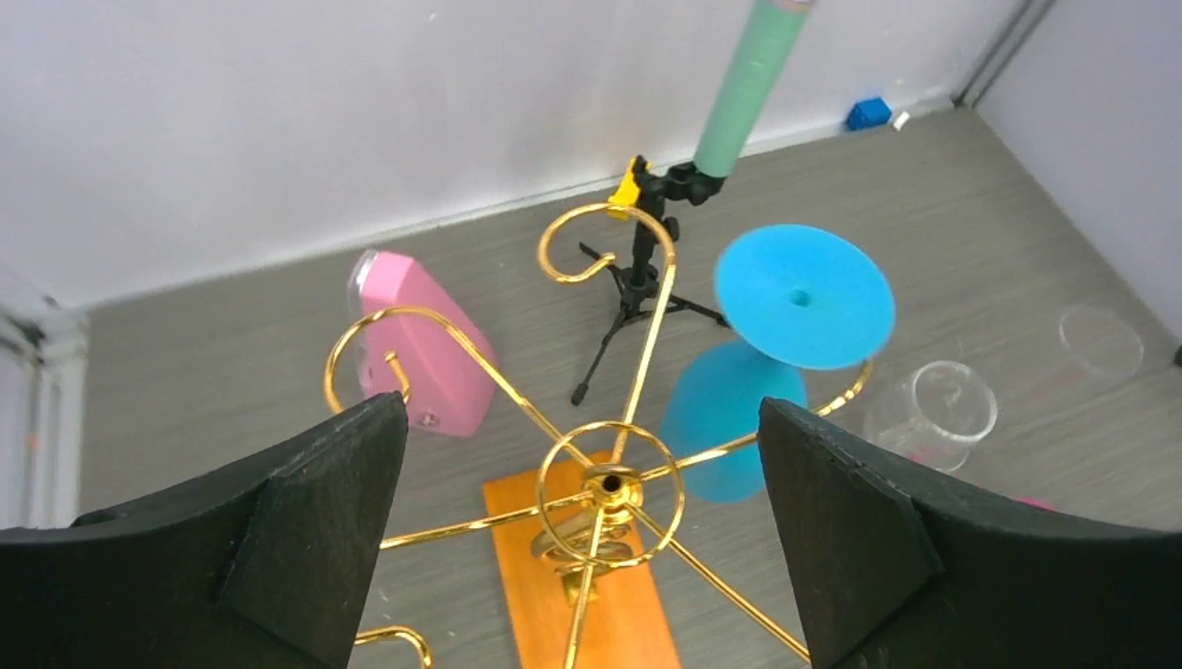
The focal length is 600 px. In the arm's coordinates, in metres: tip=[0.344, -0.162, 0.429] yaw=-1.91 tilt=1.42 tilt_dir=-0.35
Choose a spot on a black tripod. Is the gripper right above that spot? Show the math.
Black tripod: at (683, 184)
Going straight down, the gripper lands at: (560, 611)
Gap right in the picture: about 0.085 m
Gap up in the picture: about 0.276 m
Picture right, in the arm's axes = (cos(yaw), sin(yaw)) = (cos(-1.91), sin(-1.91)) = (-0.333, -0.943)
Picture up, in the arm's axes = (-sin(yaw), cos(yaw)) = (0.943, -0.333)
Move = gap right * picture right + gap up * picture up = 0.085 * (-0.333, -0.943) + 0.276 * (0.943, -0.333) = (0.232, -0.172) m
New position = tip + move = (0.344, -0.162) + (0.232, -0.172) = (0.576, -0.334) m
Length of the move = sqrt(0.232^2 + (-0.172)^2) = 0.289 m
Lined up (within 0.02 m)? 0.289 >= 0.02, so no
